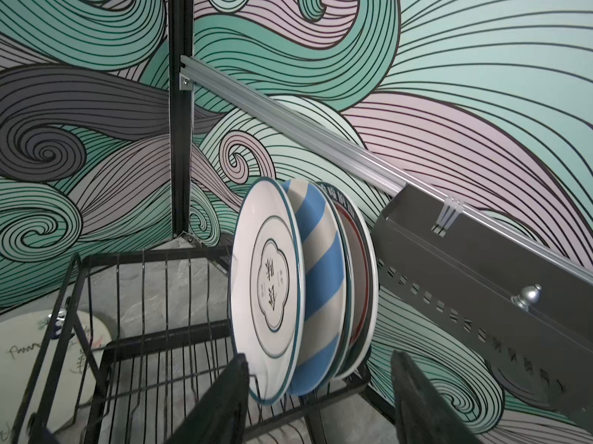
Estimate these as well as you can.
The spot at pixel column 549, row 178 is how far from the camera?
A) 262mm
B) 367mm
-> A
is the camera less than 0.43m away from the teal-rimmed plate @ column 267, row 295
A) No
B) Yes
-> B
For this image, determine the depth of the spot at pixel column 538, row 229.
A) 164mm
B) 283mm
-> B
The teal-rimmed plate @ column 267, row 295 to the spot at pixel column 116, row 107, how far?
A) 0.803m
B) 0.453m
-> B
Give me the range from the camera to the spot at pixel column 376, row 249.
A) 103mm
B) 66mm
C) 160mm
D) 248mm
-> D
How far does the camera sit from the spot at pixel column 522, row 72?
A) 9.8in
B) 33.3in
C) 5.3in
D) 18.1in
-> A
